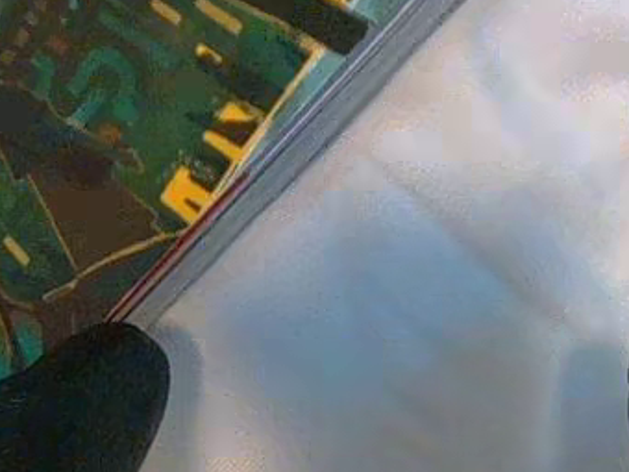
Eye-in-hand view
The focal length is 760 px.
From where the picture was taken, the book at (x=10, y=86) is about 0.119 m away.
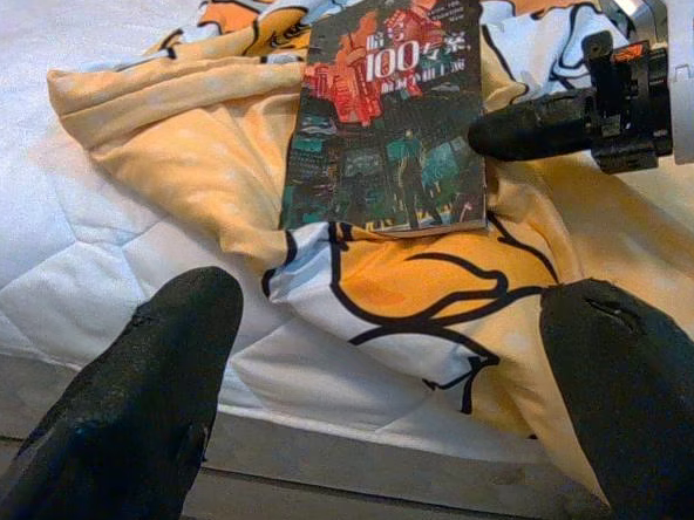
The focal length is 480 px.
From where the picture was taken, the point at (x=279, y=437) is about 0.402 m away.
